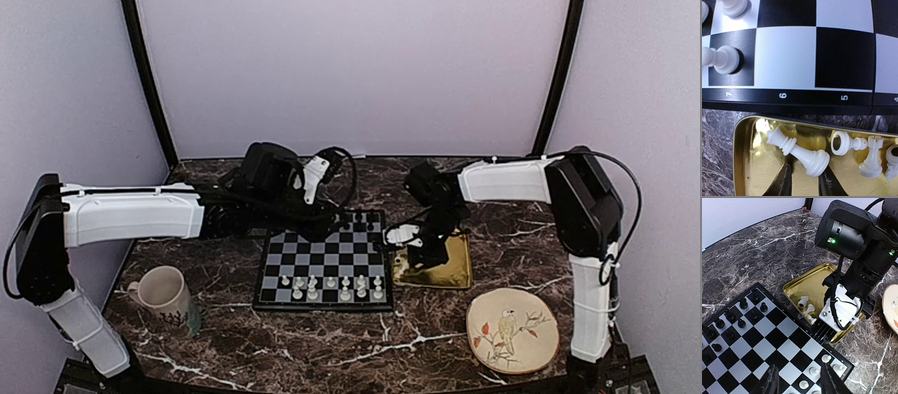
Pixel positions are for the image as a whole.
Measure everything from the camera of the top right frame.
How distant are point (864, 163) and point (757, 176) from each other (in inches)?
3.20

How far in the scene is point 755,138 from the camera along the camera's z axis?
9.1 cm

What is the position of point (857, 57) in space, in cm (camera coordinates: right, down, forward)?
(3.0, -2.1, 6.6)

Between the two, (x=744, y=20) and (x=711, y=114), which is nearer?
(x=744, y=20)

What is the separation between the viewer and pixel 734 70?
7.0 cm

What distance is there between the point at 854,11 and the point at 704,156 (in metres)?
0.16

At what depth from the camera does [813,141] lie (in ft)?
0.29

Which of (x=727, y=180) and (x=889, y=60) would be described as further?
(x=727, y=180)

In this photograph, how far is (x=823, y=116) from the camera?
88mm

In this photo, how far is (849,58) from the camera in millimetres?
67

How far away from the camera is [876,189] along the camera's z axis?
0.09 metres

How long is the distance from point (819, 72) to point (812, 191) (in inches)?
3.63

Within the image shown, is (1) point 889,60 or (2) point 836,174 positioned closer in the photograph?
(1) point 889,60

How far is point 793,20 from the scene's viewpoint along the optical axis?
0.213 feet

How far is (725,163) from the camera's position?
0.10 meters

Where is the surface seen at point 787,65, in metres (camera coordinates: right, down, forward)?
(-0.006, -0.016, 0.069)

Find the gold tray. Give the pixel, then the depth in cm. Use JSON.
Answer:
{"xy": [759, 172], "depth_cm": 9.6}

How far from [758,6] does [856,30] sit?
0.181 ft
